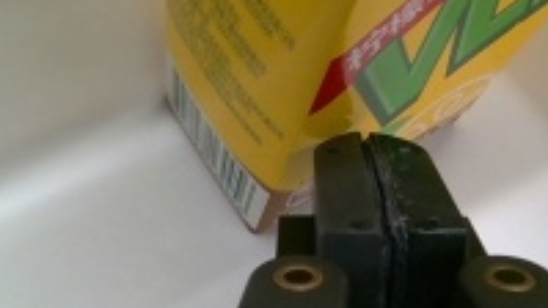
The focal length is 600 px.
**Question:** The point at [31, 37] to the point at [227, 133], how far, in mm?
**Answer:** 41

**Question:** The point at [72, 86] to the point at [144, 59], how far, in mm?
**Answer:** 16

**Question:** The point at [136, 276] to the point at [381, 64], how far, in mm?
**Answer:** 71

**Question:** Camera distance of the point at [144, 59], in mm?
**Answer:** 134

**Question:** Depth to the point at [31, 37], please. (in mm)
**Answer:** 116

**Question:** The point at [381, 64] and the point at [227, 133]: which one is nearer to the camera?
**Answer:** point at [381, 64]

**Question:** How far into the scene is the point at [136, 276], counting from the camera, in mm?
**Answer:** 129

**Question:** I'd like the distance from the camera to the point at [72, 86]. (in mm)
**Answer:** 129

